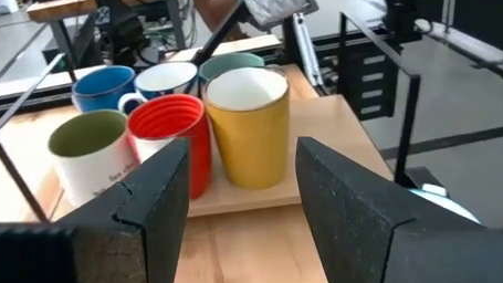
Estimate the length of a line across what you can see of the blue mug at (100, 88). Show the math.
True span ≈ 8.8 cm
Opposite edges: (72, 91), (134, 85)
Span in pixels = √((134 − 72)² + (91 − 85)²) = 62 px
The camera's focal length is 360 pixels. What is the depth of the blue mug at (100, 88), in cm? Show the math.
Distance from the camera = focal length × true span / span in pixels = 360 × 8.8 / 62 = 51.1 cm
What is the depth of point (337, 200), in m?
0.078
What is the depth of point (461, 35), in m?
2.636
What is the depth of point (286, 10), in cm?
44.2
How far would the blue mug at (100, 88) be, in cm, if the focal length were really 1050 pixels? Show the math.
Distance from the camera = focal length × true span / span in pixels = 1050 × 8.8 / 62 = 149.0 cm
